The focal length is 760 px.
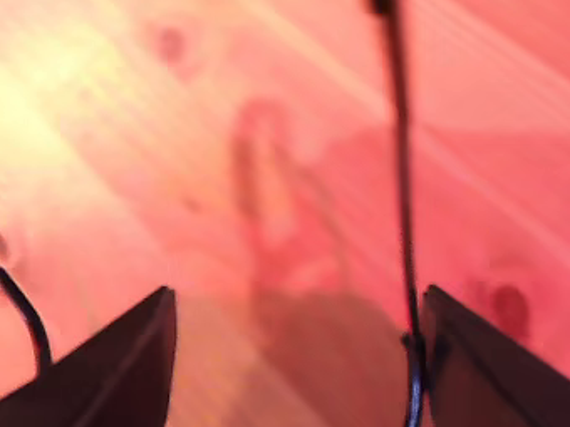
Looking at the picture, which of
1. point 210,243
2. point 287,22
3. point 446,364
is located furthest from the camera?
point 287,22

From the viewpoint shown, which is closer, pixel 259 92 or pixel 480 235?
pixel 480 235

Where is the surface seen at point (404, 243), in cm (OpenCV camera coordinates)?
(3.9, 1.0, 25.1)

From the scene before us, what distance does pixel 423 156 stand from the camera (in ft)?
0.852

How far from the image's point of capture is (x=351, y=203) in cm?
25.9

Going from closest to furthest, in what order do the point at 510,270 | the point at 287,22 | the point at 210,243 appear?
the point at 510,270, the point at 210,243, the point at 287,22

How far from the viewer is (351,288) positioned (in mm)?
249

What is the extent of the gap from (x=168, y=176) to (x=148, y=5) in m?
0.077

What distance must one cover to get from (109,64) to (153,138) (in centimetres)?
3.9

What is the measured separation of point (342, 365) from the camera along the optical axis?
0.794ft

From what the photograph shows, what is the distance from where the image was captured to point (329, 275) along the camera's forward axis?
0.827 feet

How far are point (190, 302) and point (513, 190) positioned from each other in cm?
11.4

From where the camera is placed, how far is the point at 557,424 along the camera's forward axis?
0.289 ft

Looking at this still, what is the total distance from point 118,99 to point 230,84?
0.044 meters

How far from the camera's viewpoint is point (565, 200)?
0.808 ft

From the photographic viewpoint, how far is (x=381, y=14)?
0.282m

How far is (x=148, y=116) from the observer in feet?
0.934

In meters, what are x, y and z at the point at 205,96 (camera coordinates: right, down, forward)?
(-0.030, -0.044, 0.283)

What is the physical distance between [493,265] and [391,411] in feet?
0.183

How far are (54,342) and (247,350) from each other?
6.7 cm

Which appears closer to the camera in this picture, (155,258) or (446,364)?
(446,364)

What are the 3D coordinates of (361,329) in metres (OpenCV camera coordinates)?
(0.024, 0.037, 0.245)

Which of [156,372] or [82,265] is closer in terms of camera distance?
[156,372]
